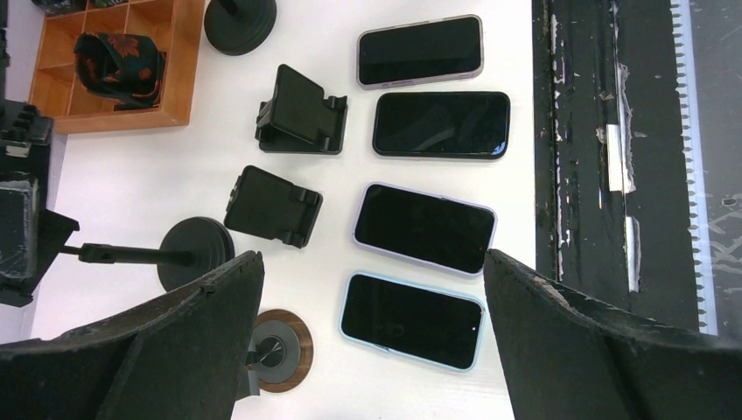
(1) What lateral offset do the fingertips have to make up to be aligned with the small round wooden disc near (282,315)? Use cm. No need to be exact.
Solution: About 11 centimetres left, I think.
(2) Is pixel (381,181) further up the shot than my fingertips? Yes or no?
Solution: Yes.
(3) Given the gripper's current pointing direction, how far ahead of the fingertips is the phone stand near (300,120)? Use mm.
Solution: Close to 259 millimetres.
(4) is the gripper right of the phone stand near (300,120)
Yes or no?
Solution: yes
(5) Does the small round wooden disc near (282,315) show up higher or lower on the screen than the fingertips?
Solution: In the picture, the small round wooden disc near (282,315) appears lower than the fingertips.
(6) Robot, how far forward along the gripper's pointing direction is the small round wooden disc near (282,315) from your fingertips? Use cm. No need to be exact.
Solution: That'd be 11 centimetres.
